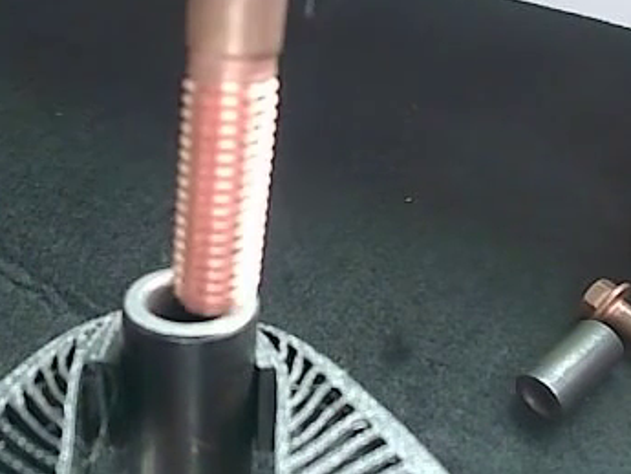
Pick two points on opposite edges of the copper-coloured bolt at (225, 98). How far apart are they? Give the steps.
Actual size ≈ 1.2 cm
Opposite edges: (183, 95), (276, 103)
Apparent size = √((276 − 183)² + (103 − 95)²) = 93 px
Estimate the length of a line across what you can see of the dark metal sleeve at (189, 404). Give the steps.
Actual size ≈ 1.9 cm
Opposite edges: (126, 404), (254, 406)
Apparent size = √((254 − 126)² + (406 − 404)²) = 128 px
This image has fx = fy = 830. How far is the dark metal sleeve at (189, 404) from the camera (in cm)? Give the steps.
Distance from the camera = focal length × actual size ÷ apparent size = 830 × 1.9 ÷ 128 = 12.3 cm
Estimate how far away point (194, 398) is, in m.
0.117
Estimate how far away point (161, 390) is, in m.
0.117
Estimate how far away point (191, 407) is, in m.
0.118
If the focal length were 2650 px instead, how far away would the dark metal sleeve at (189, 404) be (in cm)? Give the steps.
Distance from the camera = focal length × actual size ÷ apparent size = 2650 × 1.9 ÷ 128 = 39.3 cm
